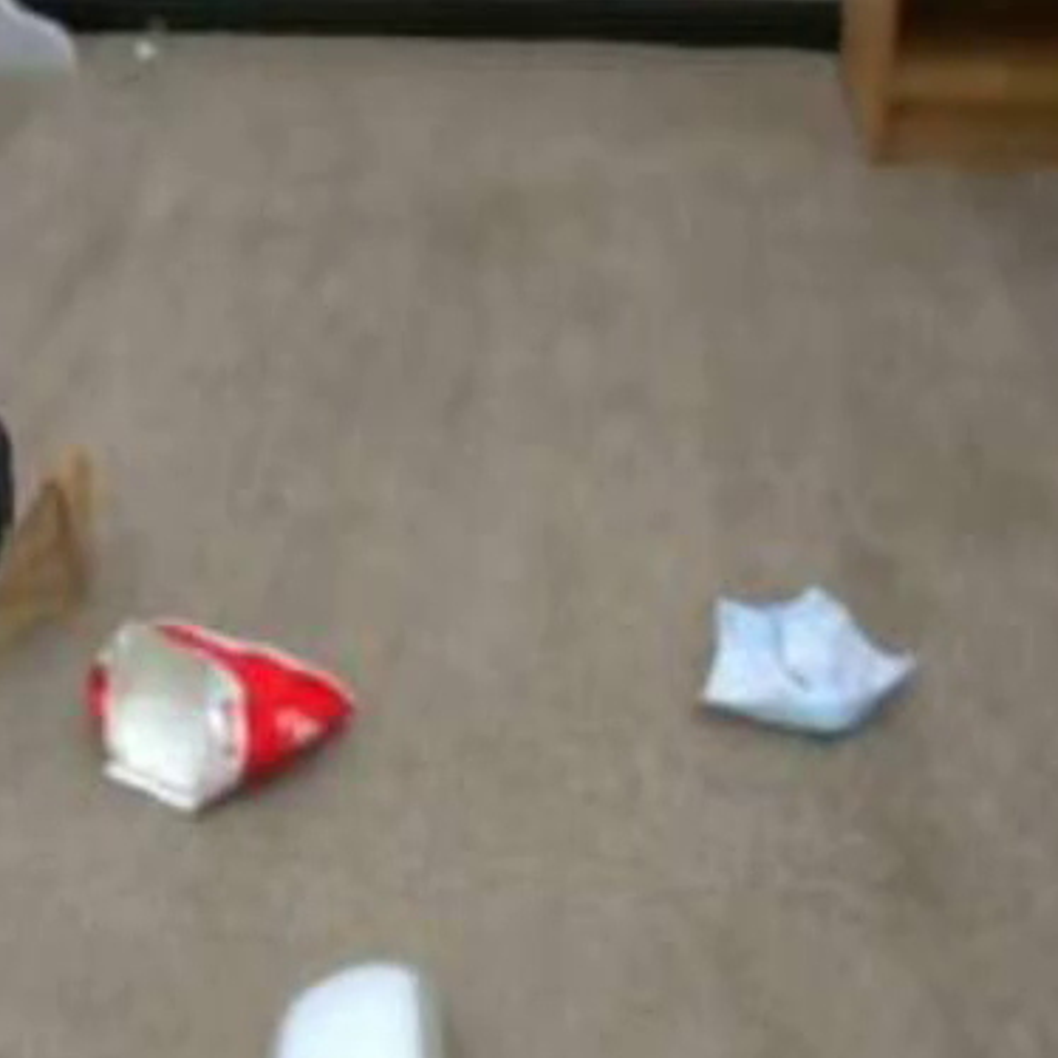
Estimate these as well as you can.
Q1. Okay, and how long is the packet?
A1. 5.7 in

